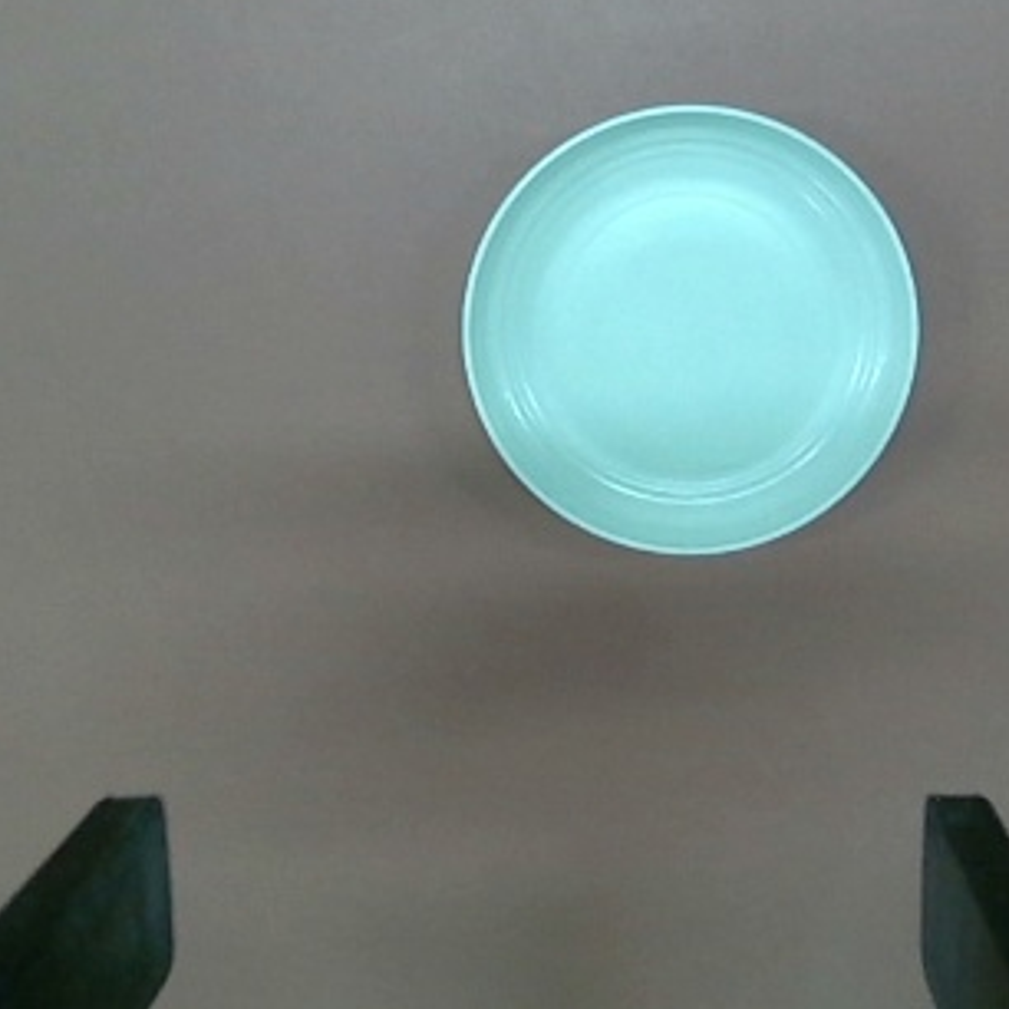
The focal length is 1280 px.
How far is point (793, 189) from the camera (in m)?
0.56
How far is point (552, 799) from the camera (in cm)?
61.3
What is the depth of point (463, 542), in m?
0.59
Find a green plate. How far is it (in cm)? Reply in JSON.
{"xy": [690, 291], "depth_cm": 57.3}
